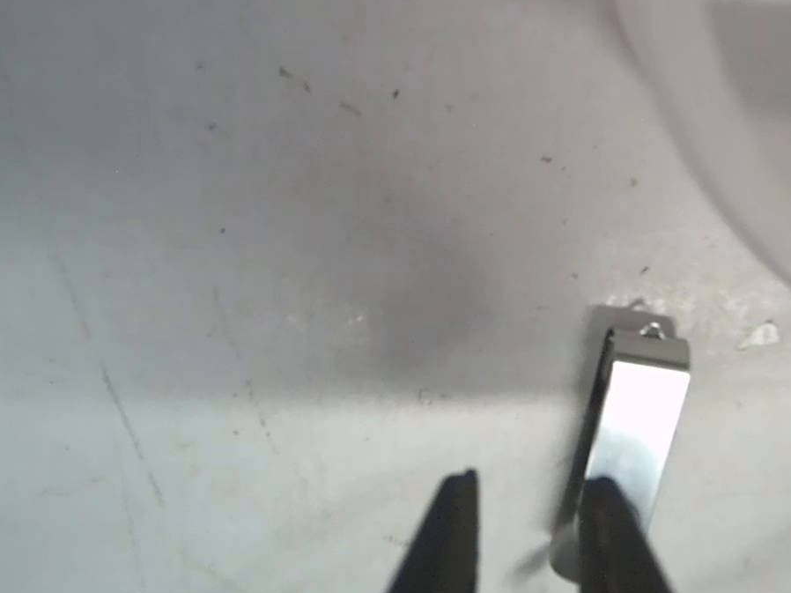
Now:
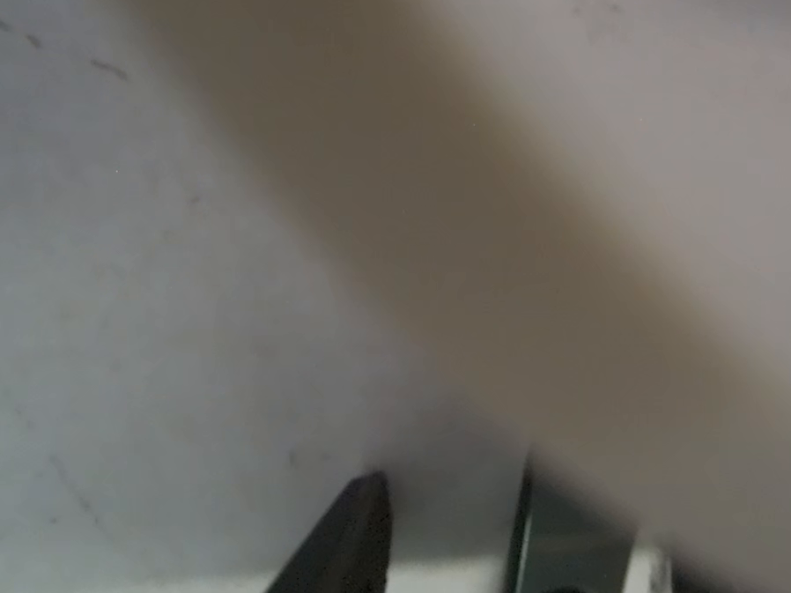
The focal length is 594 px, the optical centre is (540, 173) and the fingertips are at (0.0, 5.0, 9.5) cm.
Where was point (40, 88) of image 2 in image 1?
[303, 118]
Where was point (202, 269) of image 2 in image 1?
[383, 246]
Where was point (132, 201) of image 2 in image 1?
[345, 195]
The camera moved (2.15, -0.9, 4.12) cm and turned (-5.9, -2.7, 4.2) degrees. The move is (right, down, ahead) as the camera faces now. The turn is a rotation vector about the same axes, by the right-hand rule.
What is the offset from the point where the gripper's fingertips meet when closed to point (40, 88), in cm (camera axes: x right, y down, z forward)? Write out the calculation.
Match in image 1: (303, 118)
Lens distortion: small
With the camera's turn undone = (303, 118) rotated by (5.9, 2.7, -4.2) degrees = (326, 74)
Parallax in x = 326 - 40 = 286 px
Pixels from centre = 326 - 540 = -214 px
Depth = (focal length × move right - pixels from centre × move ahead) / parallax = (594 × 2.15 - (-214) × 4.12) / 286 = (1277.1 - (-881.68)) / 286 = 2158.78 / 286 = 7.5 cm
Right of the camera = (x - centre x) × depth / focal length = (40 - 540) × 7.5 / 594 = -6.3 cm
Down from the camera = (y - centre y) × depth / focal length = (88 - 173) × 7.5 / 594 = -1.1 cm
Offset = (right, down, depth) - fingertips = (-6.3, -1.1, 7.5) - (0.0, 5.0, 9.5) = (-6.3, -6.1, -2.0) cm
Between the fingers? no
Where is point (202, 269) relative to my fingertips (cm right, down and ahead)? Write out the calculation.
Match in image 1: (383, 246)
Lens distortion: small
With the camera's turn undone = (383, 246) rotated by (5.9, 2.7, -4.2) degrees = (417, 194)
Parallax in x = 417 - 202 = 215 px
Pixels from centre = 417 - 540 = -123 px
Depth = (focal length × move right - pixels from centre × move ahead) / parallax = (594 × 2.15 - (-123) × 4.12) / 215 = (1277.1 - (-506.76)) / 215 = 1783.86 / 215 = 8.3 cm
Right of the camera = (x - centre x) × depth / focal length = (202 - 540) × 8.3 / 594 = -4.7 cm
Down from the camera = (y - centre y) × depth / focal length = (269 - 173) × 8.3 / 594 = 1.3 cm
Offset = (right, down, depth) - fingertips = (-4.7, 1.3, 8.3) - (0.0, 5.0, 9.5) = (-4.7, -3.7, -1.2) cm
Between the fingers? no
